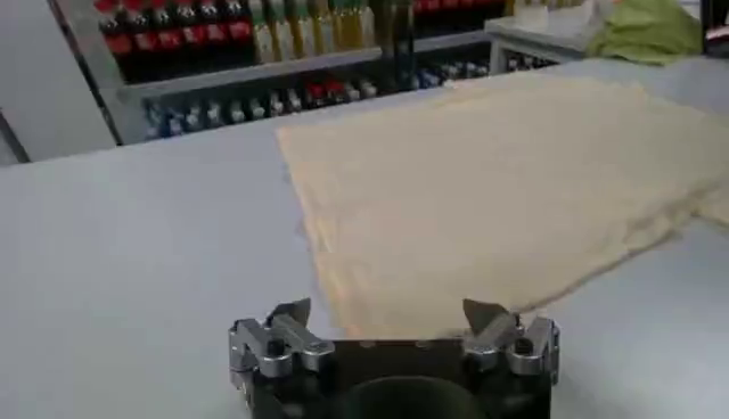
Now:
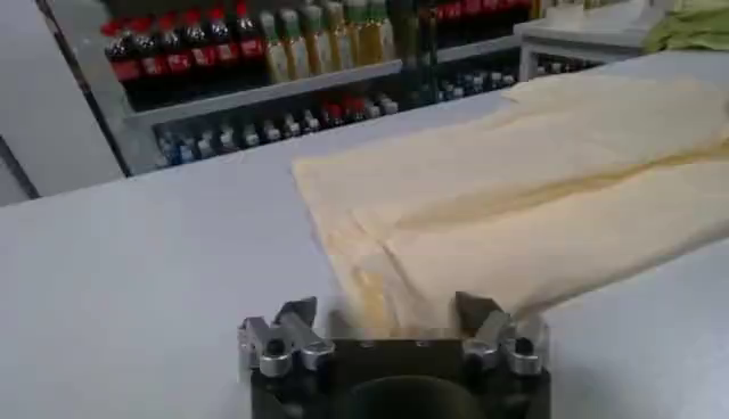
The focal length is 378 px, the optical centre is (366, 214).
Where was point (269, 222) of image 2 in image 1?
[239, 184]
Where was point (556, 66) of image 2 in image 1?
[528, 61]
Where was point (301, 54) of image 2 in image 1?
[286, 37]
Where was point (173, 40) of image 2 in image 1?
[164, 18]
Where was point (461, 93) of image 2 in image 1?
[437, 82]
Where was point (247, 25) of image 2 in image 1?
[236, 7]
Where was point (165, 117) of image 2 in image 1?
[156, 91]
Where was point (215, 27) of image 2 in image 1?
[205, 8]
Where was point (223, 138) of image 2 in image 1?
[211, 113]
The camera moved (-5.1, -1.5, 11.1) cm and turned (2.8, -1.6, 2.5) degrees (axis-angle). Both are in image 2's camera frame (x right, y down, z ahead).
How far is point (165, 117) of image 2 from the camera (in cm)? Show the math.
Match in image 1: (156, 91)
Lens distortion: small
Corrected for the turn = (156, 91) rotated by (-2.8, 1.6, -2.5) degrees = (168, 122)
Shift in y = 122 - 117 = 5 px, too small to triangulate
Depth ~ 114.2 cm
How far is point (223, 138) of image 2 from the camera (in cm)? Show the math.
Match in image 1: (211, 113)
Lens distortion: small
Corrected for the turn = (211, 113) rotated by (-2.8, 1.6, -2.5) degrees = (221, 140)
Shift in x = 221 - 223 = -2 px, too small to triangulate
Depth ~ 124.6 cm
